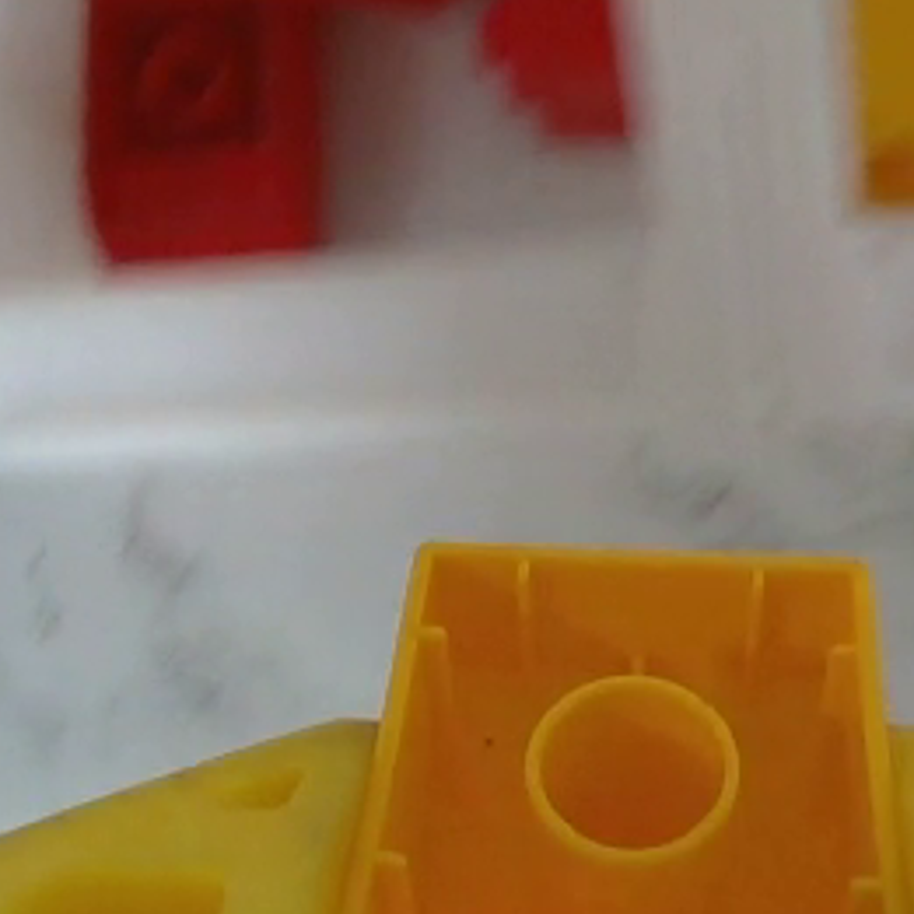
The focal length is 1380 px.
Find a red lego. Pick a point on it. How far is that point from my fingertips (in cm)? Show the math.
Where the fingertips would meet: pixel (624, 806), depth ≈ 9.3 cm
Red lego: pixel (201, 68), depth ≈ 21.0 cm
Forward = object depth - fingertip depth = 21.0 - 9.3 = 11.7 cm
Right of the fingertips ≈ -6.4 cm
Down from the fingertips ≈ -6.7 cm
Straight-line distance = sqrt(forward^2 + right^2 + down^2) = sqrt(11.7^2 + (-6.4)^2 + (-6.7)^2) = 14.9 cm
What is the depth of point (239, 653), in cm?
21.0
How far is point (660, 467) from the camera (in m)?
0.206
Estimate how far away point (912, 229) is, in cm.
16.0
